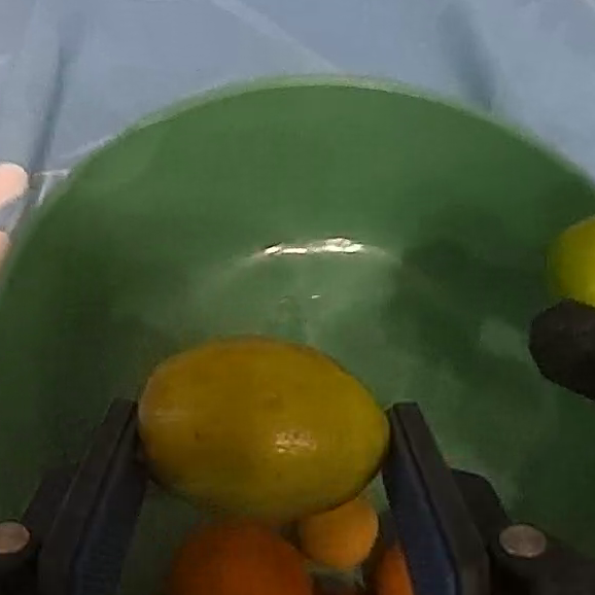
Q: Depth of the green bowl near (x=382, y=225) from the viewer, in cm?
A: The camera is 24 cm from the green bowl near (x=382, y=225).
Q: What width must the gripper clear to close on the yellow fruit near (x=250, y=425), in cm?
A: I'd estimate 3 cm.
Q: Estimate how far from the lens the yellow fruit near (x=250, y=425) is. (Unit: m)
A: 0.10 m or so.
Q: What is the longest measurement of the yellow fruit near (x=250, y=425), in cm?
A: 4 cm, roughly.
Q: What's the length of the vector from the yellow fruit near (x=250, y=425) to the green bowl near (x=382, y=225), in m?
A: Approximately 0.16 m.
